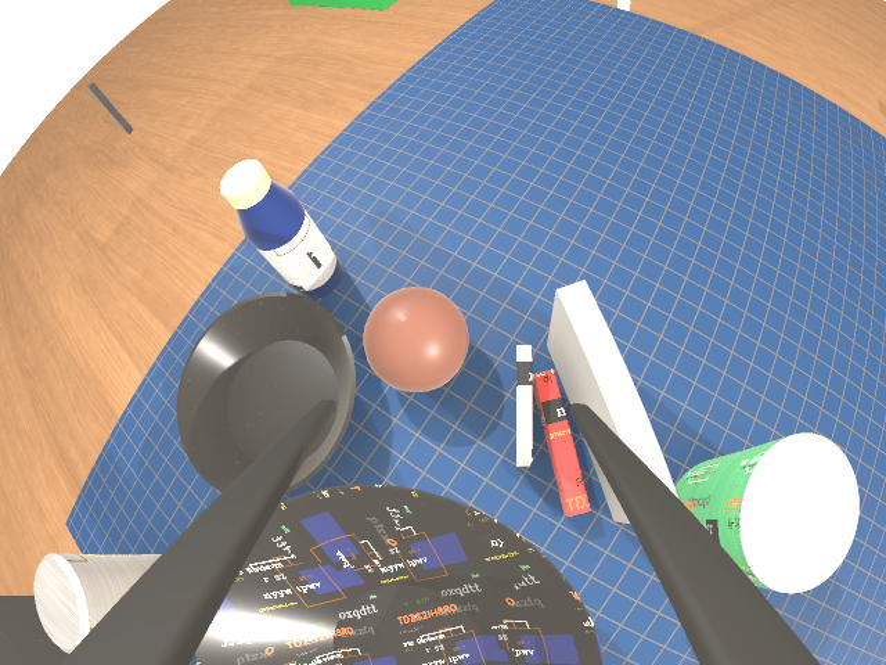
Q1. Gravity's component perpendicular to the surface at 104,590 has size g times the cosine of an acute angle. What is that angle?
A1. About 90 degrees

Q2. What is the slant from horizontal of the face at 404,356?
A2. About 38 degrees

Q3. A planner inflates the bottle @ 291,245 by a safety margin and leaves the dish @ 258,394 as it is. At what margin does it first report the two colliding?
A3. About 0.012 m

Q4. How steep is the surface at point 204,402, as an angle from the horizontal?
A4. About 56 degrees

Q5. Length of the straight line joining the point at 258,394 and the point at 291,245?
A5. About 0.119 m

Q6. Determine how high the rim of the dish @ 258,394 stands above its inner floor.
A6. About 0.033 m

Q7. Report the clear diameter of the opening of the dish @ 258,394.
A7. About 0.143 m

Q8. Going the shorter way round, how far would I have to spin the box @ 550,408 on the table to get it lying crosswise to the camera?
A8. About 79 degrees

